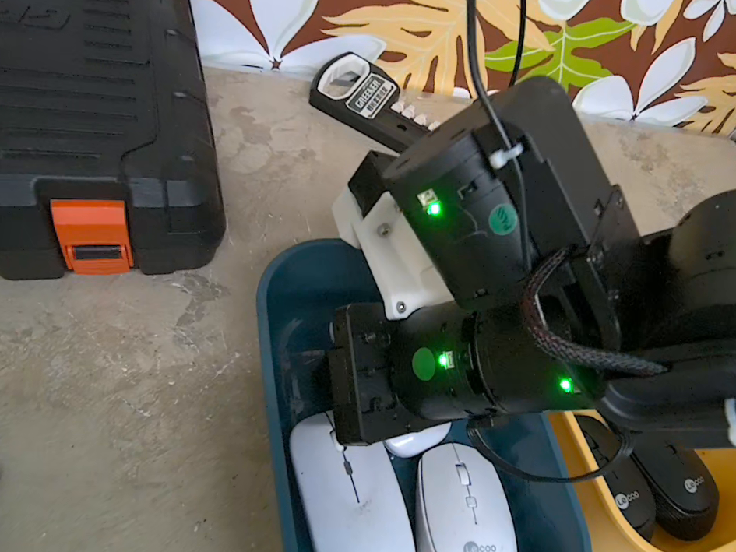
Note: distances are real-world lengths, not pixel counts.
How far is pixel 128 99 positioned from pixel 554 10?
46.6 cm

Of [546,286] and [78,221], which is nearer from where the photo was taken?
[546,286]

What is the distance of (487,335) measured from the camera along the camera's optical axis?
0.201 metres

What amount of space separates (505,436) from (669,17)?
57.4 cm

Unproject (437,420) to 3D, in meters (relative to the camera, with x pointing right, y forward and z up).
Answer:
(0.036, 0.259, -0.070)

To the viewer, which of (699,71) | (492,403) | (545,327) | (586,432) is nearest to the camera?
(545,327)

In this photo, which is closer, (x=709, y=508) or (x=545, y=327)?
(x=545, y=327)

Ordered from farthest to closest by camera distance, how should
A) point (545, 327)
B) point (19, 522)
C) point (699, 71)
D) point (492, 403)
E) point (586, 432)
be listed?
point (699, 71) > point (586, 432) > point (19, 522) > point (492, 403) > point (545, 327)

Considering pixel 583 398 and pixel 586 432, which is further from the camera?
pixel 586 432

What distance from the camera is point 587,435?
1.168 ft

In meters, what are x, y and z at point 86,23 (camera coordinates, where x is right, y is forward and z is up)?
(-0.187, 0.407, 0.158)

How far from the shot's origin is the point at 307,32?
0.577 m

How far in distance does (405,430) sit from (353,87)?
0.386 m

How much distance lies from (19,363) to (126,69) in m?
0.189

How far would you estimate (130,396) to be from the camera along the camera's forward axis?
0.334 m

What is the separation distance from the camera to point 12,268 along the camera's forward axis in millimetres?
345

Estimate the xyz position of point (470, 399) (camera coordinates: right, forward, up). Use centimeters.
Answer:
(4.6, 22.2, -5.1)

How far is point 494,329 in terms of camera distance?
19.8 cm

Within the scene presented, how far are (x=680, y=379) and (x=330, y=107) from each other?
17.67 inches

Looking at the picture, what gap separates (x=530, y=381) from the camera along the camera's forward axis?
0.630 feet

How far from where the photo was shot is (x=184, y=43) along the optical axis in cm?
42.7

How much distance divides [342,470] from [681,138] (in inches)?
26.95

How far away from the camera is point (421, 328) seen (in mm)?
243
